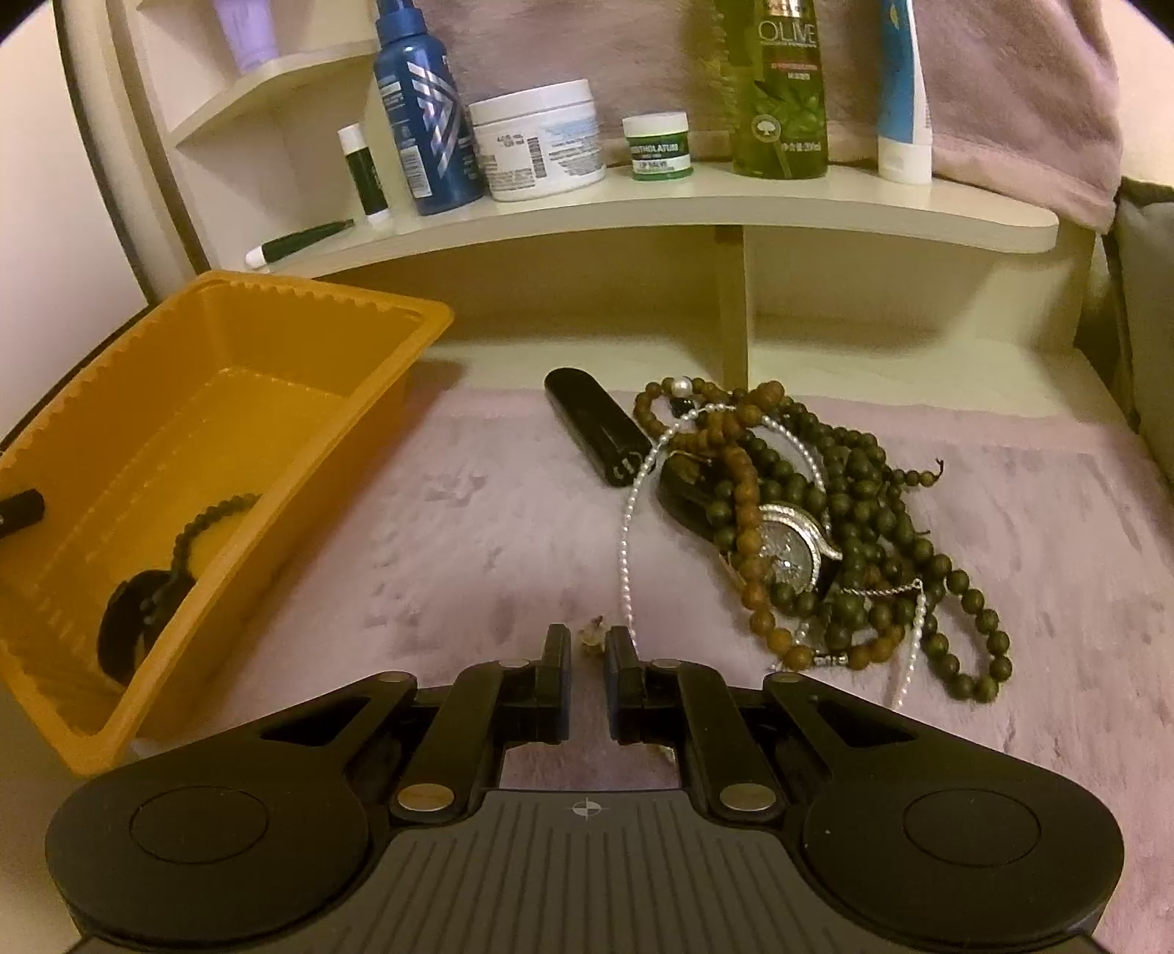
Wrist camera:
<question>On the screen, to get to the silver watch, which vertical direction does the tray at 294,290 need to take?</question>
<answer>down</answer>
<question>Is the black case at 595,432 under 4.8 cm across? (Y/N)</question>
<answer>Y</answer>
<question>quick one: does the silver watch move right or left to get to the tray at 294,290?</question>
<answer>left</answer>
